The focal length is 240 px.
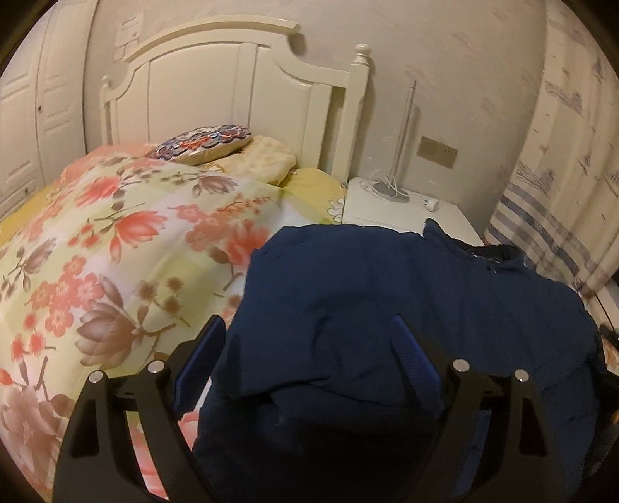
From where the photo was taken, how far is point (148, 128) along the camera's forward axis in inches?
35.69

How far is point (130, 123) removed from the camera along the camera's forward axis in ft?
2.931

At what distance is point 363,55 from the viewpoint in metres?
0.618

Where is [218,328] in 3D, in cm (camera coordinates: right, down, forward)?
(-4.3, 3.5, 10.3)

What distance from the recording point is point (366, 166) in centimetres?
91.5

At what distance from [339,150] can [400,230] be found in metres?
0.417

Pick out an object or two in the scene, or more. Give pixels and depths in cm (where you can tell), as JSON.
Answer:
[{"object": "white bedside table", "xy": [406, 213], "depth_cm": 73.8}, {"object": "large navy blue padded garment", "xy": [387, 309], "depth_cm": 14.0}, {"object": "striped curtain", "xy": [561, 173]}, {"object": "cream headboard", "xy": [232, 85], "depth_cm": 76.2}]

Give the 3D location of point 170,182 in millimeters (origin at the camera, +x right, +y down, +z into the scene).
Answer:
(-166, -86, 243)

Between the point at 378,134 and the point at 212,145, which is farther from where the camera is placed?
the point at 378,134

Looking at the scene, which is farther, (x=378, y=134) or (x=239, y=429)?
(x=378, y=134)

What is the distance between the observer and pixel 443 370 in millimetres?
68

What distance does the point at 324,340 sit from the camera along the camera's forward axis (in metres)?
0.123

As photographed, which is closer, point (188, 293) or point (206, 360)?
point (206, 360)

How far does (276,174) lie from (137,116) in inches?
37.87

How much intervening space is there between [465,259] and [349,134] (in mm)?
720

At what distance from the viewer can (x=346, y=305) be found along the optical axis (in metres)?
0.140

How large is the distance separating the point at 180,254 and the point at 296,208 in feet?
0.594

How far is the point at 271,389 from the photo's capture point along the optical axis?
102 millimetres
